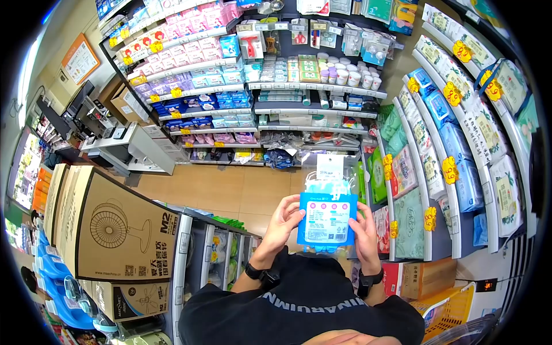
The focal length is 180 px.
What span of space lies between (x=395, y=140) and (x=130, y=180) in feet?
10.024

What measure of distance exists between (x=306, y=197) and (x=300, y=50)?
3.357 ft

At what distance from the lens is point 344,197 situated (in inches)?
16.13

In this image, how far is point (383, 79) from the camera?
104.8 centimetres

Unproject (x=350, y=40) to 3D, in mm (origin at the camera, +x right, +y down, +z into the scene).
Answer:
(452, -758, 748)

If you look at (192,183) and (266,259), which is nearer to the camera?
(266,259)

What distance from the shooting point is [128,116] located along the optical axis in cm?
126.3

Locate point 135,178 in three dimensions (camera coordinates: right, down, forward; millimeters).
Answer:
(-1953, 88, 1980)

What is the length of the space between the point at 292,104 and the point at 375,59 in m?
0.633

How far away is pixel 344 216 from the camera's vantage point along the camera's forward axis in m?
0.402

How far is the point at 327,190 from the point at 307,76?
79.1 centimetres

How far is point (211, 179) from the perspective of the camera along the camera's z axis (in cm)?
191.0

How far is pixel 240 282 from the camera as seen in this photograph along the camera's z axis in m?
0.405

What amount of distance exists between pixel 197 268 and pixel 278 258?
302 millimetres

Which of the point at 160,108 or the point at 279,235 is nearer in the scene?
the point at 279,235

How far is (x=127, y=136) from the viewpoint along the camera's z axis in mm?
1239

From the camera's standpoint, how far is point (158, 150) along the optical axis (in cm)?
167.7

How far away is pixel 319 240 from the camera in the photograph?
398 millimetres

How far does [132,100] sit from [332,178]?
1448 mm

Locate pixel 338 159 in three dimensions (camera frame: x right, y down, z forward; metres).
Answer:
(0.170, -0.032, 0.438)

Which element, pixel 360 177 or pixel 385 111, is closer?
pixel 385 111

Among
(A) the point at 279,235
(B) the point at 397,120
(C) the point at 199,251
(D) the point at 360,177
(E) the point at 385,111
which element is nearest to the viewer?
(A) the point at 279,235

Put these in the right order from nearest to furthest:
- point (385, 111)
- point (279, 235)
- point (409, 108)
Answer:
point (279, 235)
point (409, 108)
point (385, 111)
